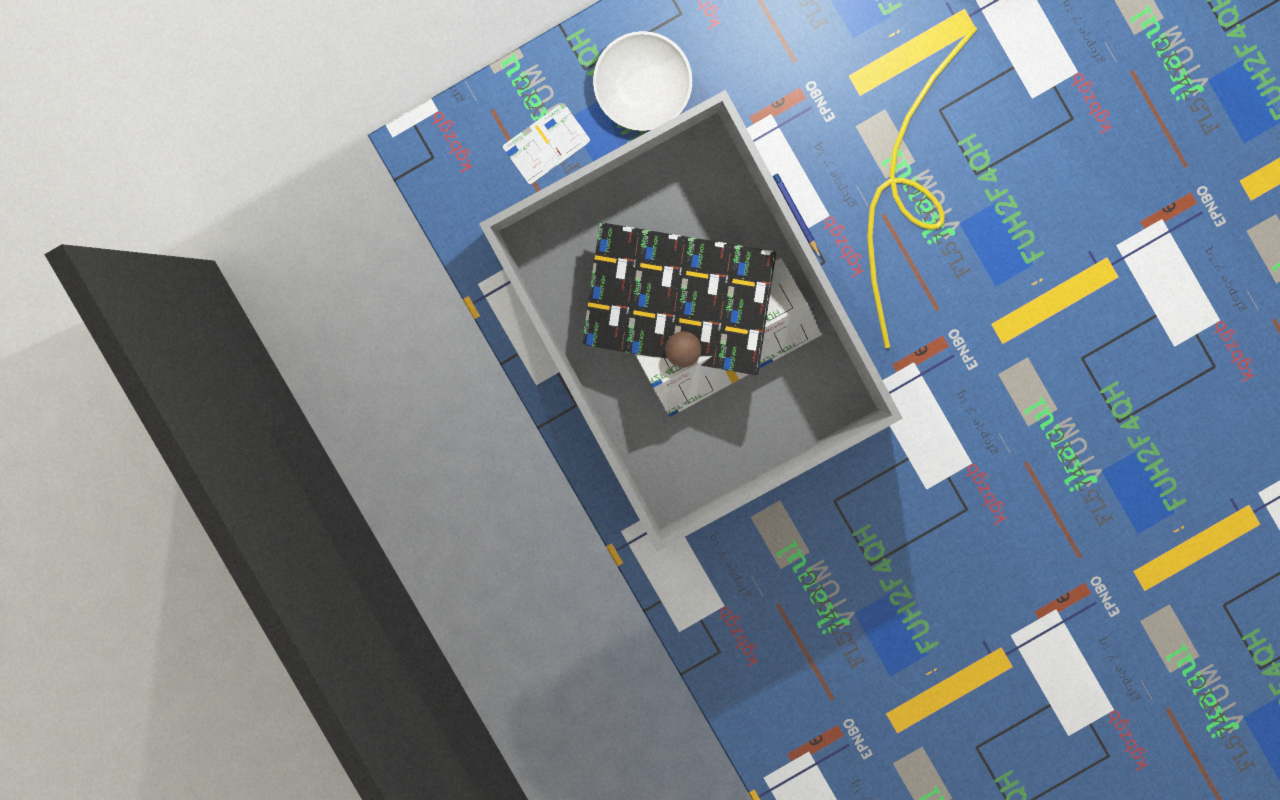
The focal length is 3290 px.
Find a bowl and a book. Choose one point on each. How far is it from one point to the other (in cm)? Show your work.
Bowl: at (642, 80), depth ≈ 373.4 cm
Book: at (679, 296), depth ≈ 364.9 cm
Difference across the image ≈ 25.1 cm
Depth difference = 373.4 - 364.9 = 8.5 cm
Distance = sqrt(difference across the image^2 + depth difference^2) = sqrt(25.1^2 + 8.5^2) = 26.5 cm
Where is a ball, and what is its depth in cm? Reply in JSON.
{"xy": [683, 349], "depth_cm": 361.3}
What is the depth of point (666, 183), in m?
3.739
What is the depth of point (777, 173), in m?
3.735
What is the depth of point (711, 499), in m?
3.740
